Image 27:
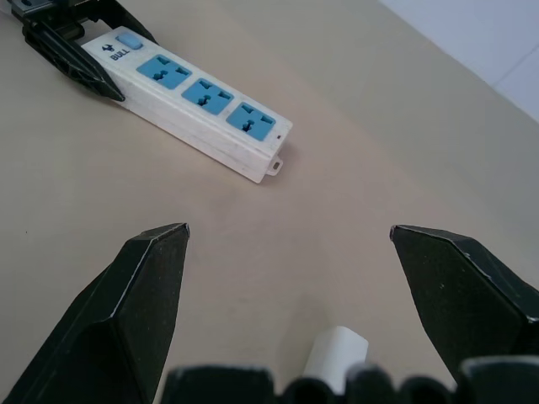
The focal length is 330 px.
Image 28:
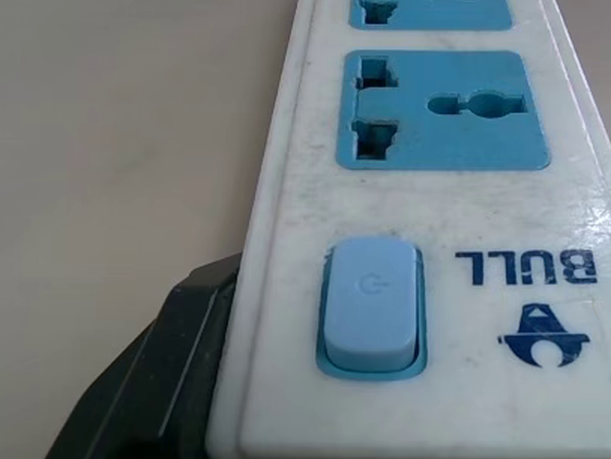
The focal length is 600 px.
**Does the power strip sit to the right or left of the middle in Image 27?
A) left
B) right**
A

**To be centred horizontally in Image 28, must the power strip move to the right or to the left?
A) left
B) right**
A

